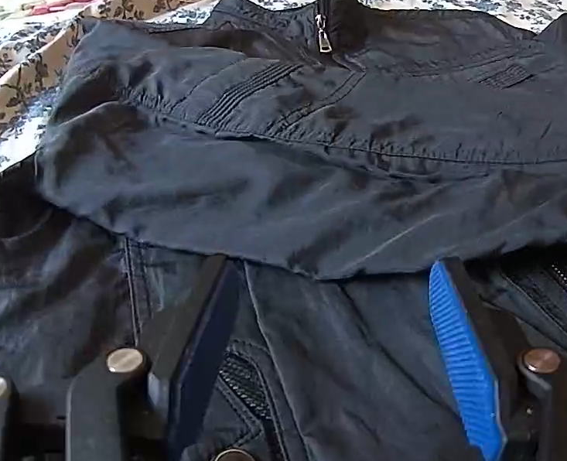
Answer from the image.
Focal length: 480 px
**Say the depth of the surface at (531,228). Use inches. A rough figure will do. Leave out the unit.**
7

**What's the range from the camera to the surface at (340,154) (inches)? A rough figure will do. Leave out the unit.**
10

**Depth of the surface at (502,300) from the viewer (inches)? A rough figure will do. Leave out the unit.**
7

